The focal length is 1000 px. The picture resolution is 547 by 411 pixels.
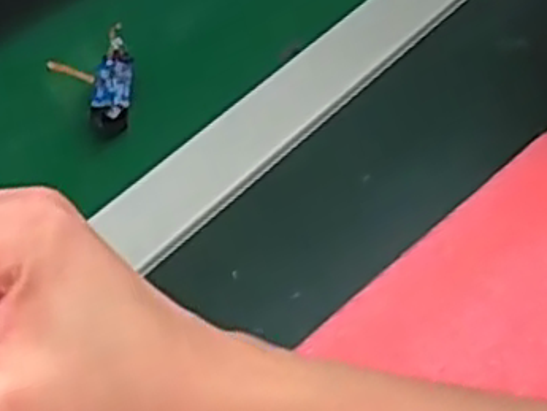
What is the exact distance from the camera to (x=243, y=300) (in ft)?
1.487

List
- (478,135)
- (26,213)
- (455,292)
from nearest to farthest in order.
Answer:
(26,213), (455,292), (478,135)

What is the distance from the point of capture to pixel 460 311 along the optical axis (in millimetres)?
443

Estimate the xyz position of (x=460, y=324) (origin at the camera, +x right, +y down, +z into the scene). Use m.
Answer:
(0.081, 0.052, 0.439)

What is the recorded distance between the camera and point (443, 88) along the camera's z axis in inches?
21.30

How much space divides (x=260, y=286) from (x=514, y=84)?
19.2cm

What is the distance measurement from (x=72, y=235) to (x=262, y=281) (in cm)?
21.0

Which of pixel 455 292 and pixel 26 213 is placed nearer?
pixel 26 213

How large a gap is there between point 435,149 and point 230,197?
108 mm

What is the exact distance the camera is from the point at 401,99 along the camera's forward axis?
1.761ft

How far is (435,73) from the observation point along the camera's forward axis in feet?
1.804

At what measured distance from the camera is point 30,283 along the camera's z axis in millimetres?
254

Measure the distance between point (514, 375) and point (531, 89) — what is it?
0.182m

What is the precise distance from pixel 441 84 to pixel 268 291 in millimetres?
164

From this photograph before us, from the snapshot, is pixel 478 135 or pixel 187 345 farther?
pixel 478 135

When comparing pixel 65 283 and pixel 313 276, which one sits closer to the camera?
pixel 65 283

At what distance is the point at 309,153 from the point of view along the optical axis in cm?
51.1

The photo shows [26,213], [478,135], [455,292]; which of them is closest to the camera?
[26,213]

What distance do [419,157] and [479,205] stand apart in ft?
0.142

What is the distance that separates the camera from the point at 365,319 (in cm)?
43.5

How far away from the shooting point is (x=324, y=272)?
463 mm

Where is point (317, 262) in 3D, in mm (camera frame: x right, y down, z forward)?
(21, 27, 466)

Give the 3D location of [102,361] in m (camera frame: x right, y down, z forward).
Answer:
(-0.045, 0.041, 0.261)
